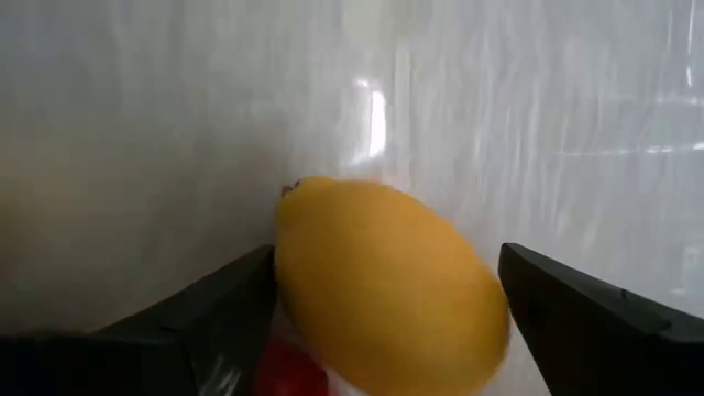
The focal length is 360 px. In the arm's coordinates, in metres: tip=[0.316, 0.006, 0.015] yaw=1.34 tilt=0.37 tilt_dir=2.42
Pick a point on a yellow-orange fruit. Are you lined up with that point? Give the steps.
Yellow-orange fruit: at (386, 292)
Spot straight below the gripper: (388, 260)
Offset right in the picture: about -0.008 m
Offset up in the picture: about -0.002 m
Picture right, in the arm's axes = (cos(yaw), sin(yaw)) = (cos(1.34), sin(1.34)) = (0.229, 0.973)
Picture up, in the arm's axes = (-sin(yaw), cos(yaw)) = (-0.973, 0.229)
Move = offset right * picture right + offset up * picture up = -0.008 * (0.229, 0.973) + (-0.002) * (-0.973, 0.229) = (0.000, -0.008) m
Goal = tip + move = (0.316, 0.006) + (0.000, -0.008) = (0.316, -0.002) m
Distance to move = sqrt(0.000^2 + (-0.008)^2) = 0.008 m
Lined up (within 0.02 m)? 0.008 < 0.02, so yes
